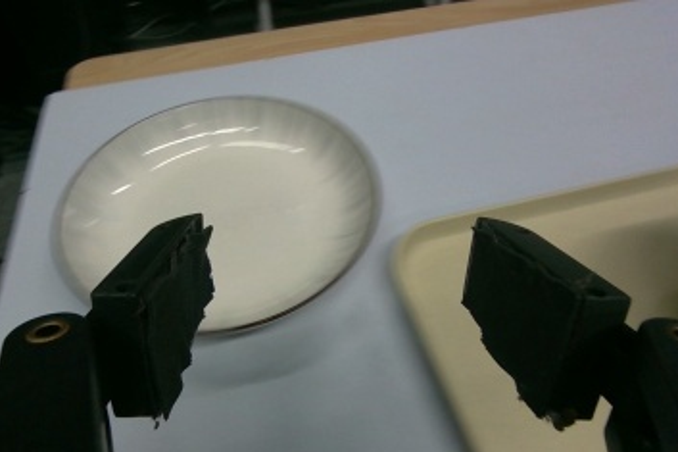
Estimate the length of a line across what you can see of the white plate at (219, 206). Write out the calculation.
Real size: about 17.4 cm
Opposite edges: (59, 247), (376, 183)
Apparent size = sqrt((376 - 59)^2 + (247 - 183)^2) = 323 px
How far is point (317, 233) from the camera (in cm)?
24.0
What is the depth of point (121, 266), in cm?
7.7
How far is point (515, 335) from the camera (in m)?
0.082
